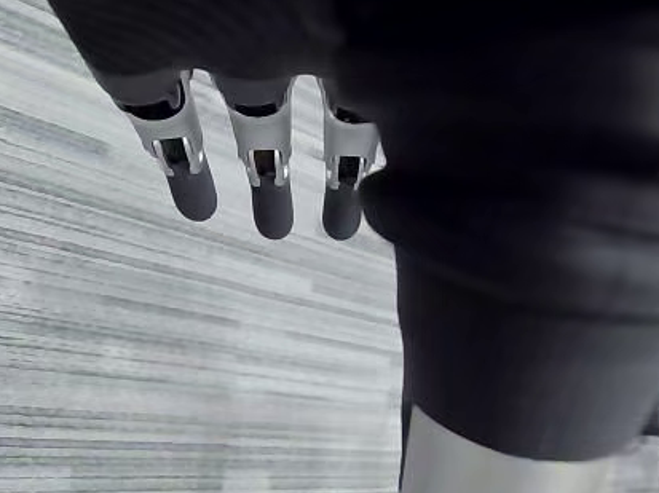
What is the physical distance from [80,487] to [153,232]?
30.3 cm

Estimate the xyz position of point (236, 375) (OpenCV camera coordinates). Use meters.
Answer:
(-0.125, 0.174, 0.638)

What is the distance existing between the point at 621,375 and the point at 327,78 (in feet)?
0.202

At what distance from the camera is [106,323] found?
571mm

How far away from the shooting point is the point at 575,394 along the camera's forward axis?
0.065 meters

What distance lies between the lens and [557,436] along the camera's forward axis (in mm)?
68

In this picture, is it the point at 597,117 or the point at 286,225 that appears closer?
the point at 597,117

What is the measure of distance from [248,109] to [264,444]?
1.944ft

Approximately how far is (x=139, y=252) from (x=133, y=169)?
103mm

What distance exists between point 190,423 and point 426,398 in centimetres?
58.9

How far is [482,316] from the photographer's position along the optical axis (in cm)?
6.5

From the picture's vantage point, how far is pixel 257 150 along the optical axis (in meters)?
0.159

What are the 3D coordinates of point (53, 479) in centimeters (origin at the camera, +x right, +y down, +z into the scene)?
(-29.7, 25.1, 51.4)

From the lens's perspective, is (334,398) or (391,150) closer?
(391,150)

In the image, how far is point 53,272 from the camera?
1.821 ft

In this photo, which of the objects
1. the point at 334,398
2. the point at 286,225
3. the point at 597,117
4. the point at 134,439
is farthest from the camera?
the point at 334,398

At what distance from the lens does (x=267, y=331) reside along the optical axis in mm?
673

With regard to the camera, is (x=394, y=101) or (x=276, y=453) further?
(x=276, y=453)

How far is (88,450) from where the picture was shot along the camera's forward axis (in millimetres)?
536

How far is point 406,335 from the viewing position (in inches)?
3.06

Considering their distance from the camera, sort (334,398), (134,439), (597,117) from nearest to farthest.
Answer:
(597,117), (134,439), (334,398)

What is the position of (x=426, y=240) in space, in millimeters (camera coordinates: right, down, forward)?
(13, -1, 65)

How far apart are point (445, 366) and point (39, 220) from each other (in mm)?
595
